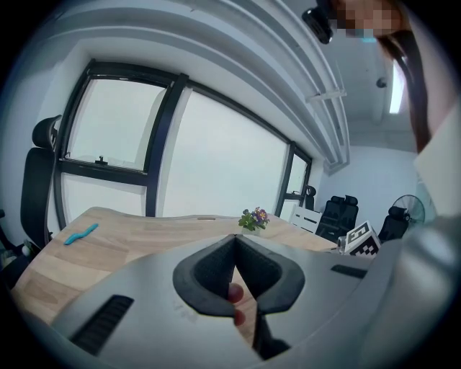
Need to know the nearer one: the point at (265, 197) or the point at (306, 171).
Weighing the point at (265, 197) against the point at (306, 171) for camera distance, the nearer is the point at (265, 197).
Guess how far the point at (228, 123) is from the lens.
The point at (228, 123) lies at roughly 1.02 meters from the camera.
how much behind the point at (300, 207) is the point at (317, 207)
How much farther the point at (317, 207) is than the point at (300, 207) from the camera: 1.24 meters.
Would you say the point at (154, 205) or the point at (280, 161) is farther from the camera?
As for the point at (154, 205) and the point at (280, 161), the farther away is the point at (280, 161).
Quick check: how far is the point at (300, 207) from the point at (317, 207)?
The real-world distance between the point at (300, 207) and the point at (317, 207) is approximately 1.94 meters.
